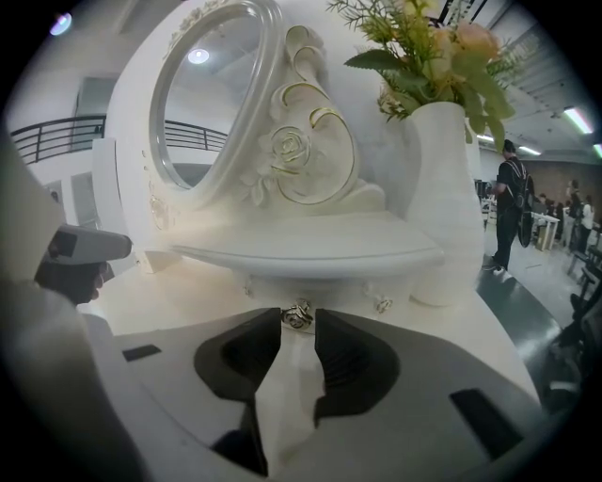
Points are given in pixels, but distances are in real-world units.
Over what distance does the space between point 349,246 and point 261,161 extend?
193 millimetres

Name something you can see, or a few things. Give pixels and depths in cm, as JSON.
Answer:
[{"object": "carved rose scroll", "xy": [302, 142], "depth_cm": 15.9}, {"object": "drawer", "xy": [316, 294], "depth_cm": 11.2}, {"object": "curved shelf", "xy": [309, 249], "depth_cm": 9.2}]

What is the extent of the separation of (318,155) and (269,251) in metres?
0.141

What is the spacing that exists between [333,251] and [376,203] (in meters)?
0.132

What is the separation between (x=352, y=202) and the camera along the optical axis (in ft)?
0.592

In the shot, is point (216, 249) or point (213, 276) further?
point (213, 276)

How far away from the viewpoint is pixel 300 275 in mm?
83

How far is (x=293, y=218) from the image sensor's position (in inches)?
8.35

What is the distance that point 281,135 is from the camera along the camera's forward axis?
0.539 ft

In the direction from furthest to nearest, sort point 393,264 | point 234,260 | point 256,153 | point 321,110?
point 256,153 > point 321,110 > point 234,260 > point 393,264

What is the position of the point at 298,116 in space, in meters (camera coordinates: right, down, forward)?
(-0.002, -0.170, 0.161)

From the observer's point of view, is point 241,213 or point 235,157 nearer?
point 235,157

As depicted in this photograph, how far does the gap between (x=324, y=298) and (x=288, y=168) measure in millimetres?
161

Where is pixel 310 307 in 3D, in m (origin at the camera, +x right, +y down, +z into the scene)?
(0.009, 0.057, 0.113)

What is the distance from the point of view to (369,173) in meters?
0.180

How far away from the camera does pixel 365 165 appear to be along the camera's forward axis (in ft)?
0.589

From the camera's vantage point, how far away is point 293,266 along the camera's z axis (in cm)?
8.4

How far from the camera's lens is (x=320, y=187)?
18.5 centimetres
